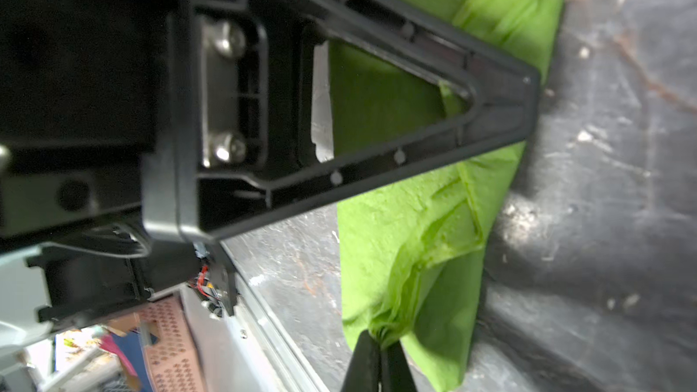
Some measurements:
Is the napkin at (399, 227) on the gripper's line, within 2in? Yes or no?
Yes.
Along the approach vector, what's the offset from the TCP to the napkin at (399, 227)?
2.9cm.
